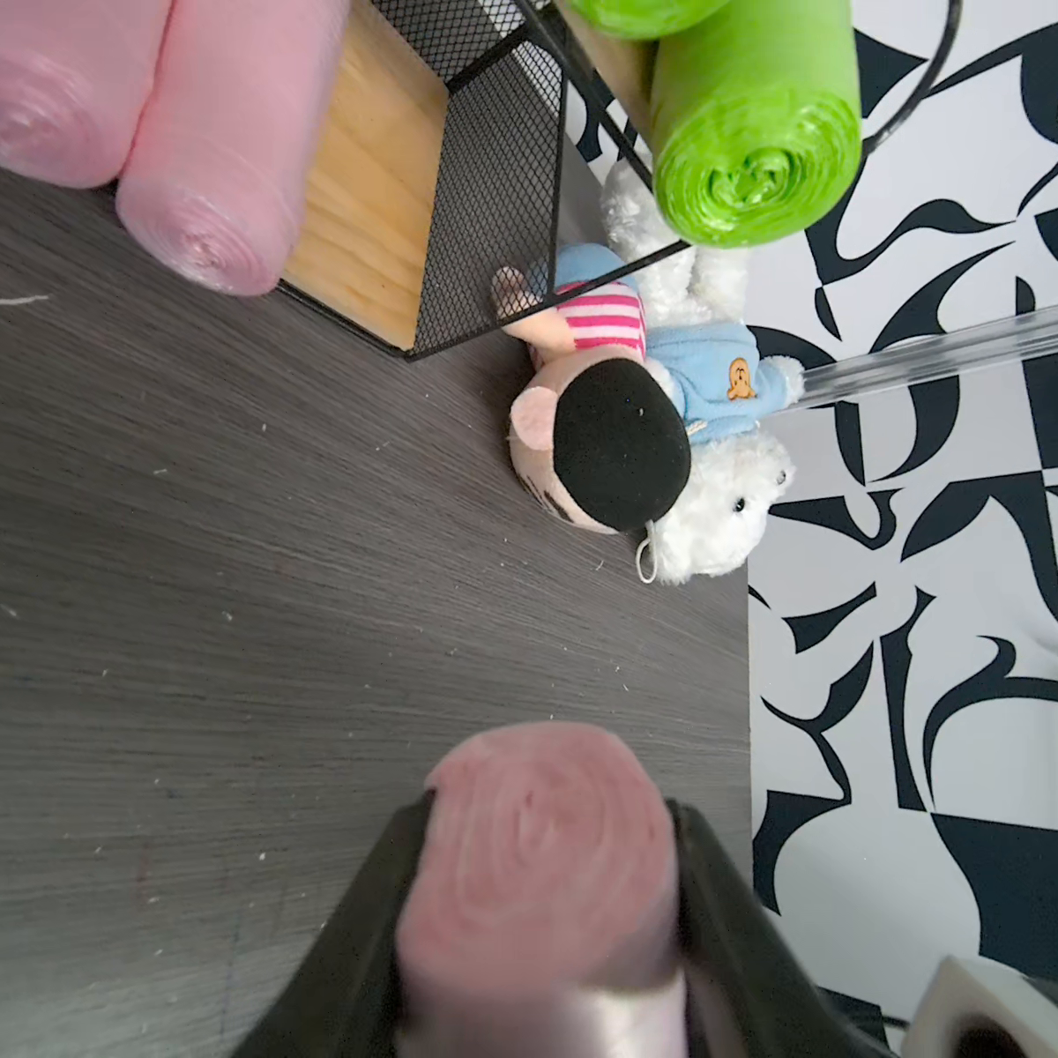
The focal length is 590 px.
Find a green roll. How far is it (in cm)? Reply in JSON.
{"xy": [754, 82], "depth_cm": 13.1}
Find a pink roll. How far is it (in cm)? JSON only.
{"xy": [536, 923], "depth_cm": 6.7}
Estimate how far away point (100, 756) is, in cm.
18.1
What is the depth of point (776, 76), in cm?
13.0
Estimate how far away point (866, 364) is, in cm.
70.5
